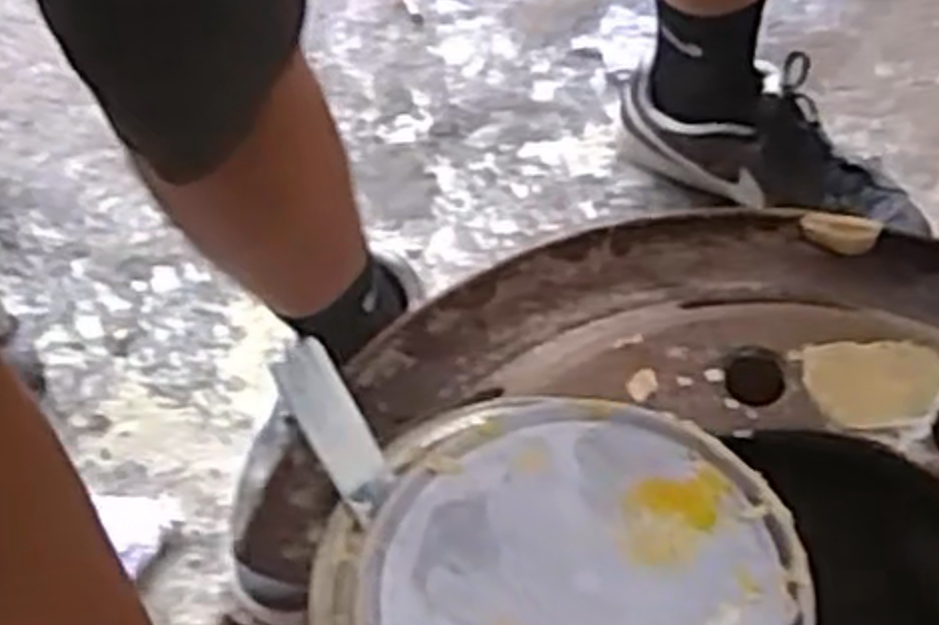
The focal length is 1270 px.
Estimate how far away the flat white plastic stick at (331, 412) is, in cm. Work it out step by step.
Edges: (285, 345), (378, 500)
True size ≈ 6.5 cm
Size in pixels = √((378 − 285)² + (500 − 345)²) = 181 px
Distance from the camera = focal length × true size ÷ size in pixels = 1270 × 6.5 ÷ 181 = 45.6 cm
